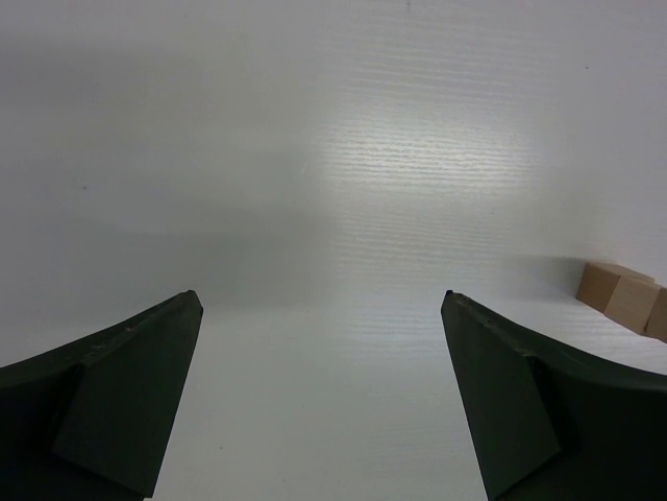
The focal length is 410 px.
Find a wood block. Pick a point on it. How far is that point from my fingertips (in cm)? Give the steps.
Where the fingertips would meet: at (318, 301), depth ≈ 14.9 cm
Wood block: at (633, 300), depth ≈ 25.5 cm
Forward = object depth - fingertip depth = 25.5 - 14.9 = 10.6 cm
Right of the fingertips ≈ 19.3 cm
Down from the fingertips ≈ 1.2 cm
Straight-line distance = √(forward² + right² + down²) = √(10.6² + 19.3² + 1.2²) = 22.1 cm
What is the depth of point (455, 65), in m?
0.243
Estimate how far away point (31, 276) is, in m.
0.236
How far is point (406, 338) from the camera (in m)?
0.286
